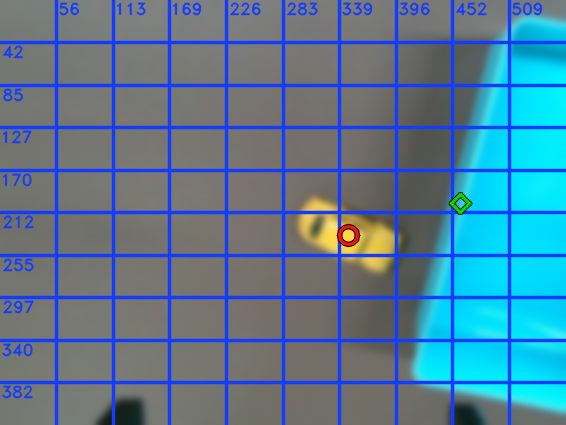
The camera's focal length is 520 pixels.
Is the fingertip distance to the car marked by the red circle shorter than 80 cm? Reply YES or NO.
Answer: YES
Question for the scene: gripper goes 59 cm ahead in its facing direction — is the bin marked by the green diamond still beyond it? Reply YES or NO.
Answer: NO
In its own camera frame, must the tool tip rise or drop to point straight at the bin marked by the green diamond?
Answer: up
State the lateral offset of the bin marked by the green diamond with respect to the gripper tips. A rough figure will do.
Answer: right 11 cm
